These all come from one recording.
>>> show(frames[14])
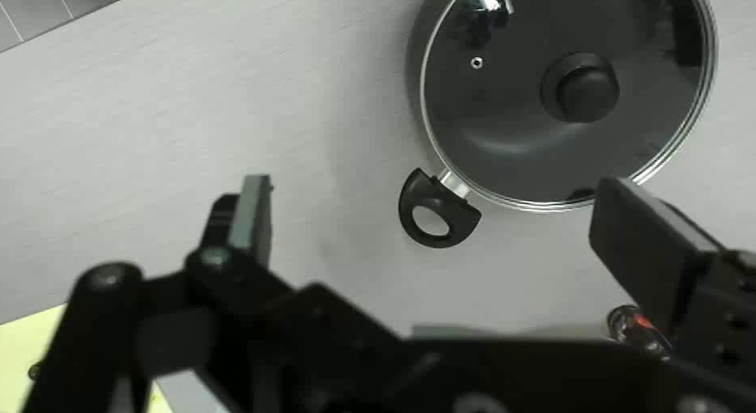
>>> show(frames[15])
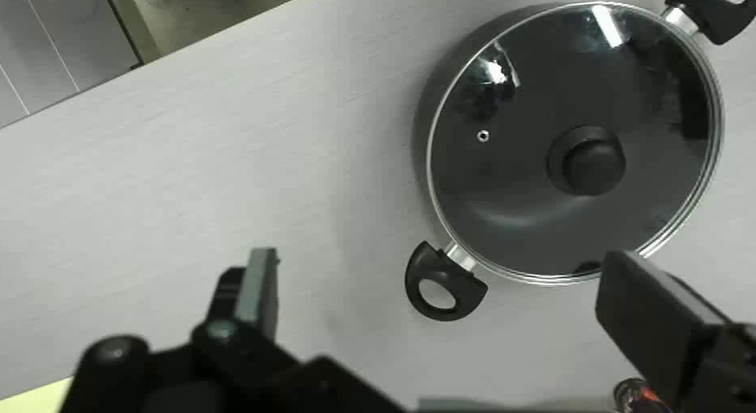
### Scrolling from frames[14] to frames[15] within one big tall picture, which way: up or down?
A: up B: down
A

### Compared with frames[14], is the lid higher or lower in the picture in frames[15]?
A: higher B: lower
B

